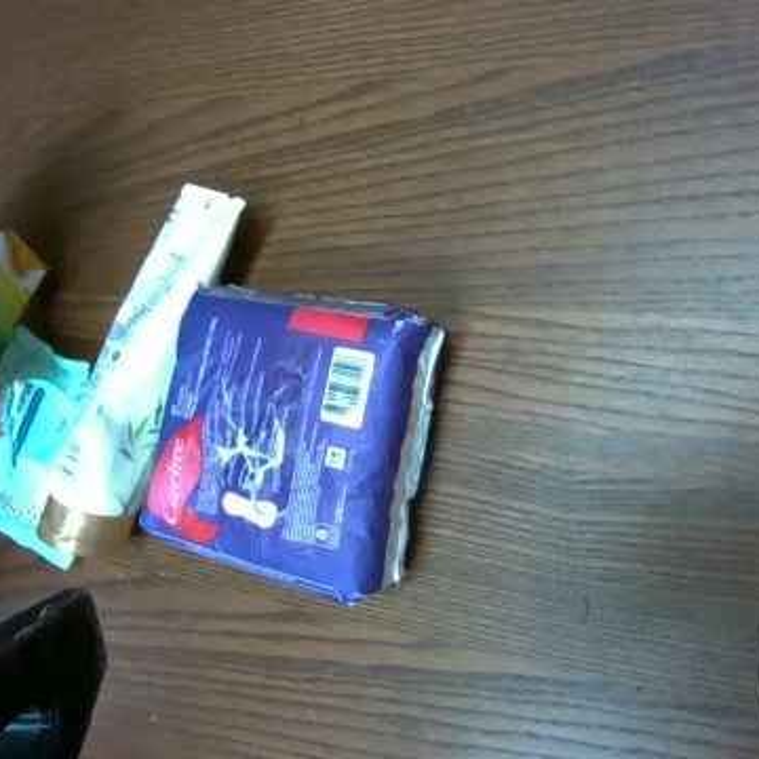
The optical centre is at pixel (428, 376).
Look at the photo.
Tell me the x, y, z offset in m from the gripper's fingertips to the purple pack, along camera axes x right, y up, z backward.
Answer: -0.055, 0.028, -0.204
I need the 3D location of the teal packet in the camera's coordinate frame (x right, y up, z backward). What is it in m?
Answer: -0.230, -0.001, -0.402
